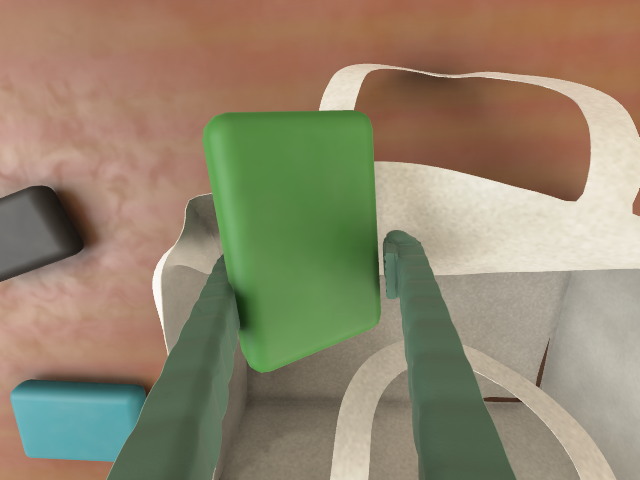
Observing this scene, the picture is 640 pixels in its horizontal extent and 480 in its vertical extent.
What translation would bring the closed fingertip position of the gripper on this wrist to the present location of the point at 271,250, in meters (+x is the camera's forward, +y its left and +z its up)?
(-0.070, 0.026, 0.013)

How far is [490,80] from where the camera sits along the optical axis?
29.6cm

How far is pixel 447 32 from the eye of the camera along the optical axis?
0.29 meters

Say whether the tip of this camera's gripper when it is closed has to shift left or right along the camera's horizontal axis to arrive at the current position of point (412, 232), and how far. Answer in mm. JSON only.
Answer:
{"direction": "right", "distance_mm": 80}

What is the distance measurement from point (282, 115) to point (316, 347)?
13.8 cm

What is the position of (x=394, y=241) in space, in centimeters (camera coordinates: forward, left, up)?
(21.1, -5.2, -0.1)

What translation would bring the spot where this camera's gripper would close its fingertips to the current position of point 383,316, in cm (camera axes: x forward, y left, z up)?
(13.0, -7.6, -7.4)

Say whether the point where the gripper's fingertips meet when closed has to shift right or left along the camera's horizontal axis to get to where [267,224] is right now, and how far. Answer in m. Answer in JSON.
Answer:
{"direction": "left", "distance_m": 0.027}

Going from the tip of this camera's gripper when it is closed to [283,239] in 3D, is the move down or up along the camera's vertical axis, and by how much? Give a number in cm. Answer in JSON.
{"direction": "up", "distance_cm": 1.9}

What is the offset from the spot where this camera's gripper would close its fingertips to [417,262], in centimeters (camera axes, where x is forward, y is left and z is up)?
(-5.6, -5.7, 0.5)

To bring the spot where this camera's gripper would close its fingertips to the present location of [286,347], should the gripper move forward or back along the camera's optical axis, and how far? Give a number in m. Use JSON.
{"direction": "back", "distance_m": 0.054}

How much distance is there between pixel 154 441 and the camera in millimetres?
75

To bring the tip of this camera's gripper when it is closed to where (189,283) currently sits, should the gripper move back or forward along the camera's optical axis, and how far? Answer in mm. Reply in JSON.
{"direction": "forward", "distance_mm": 84}

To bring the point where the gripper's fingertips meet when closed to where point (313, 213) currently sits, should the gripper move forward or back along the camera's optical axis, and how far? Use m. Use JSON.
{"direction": "back", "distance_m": 0.061}

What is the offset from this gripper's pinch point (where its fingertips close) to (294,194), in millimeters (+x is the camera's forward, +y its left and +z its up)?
(-69, 14, 43)

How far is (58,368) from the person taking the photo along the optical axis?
391 millimetres

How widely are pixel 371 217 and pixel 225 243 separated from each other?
0.09m

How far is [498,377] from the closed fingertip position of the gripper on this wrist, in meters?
0.20

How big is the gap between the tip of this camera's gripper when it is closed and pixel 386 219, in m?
0.07

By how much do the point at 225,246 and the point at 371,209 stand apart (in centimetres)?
9.1
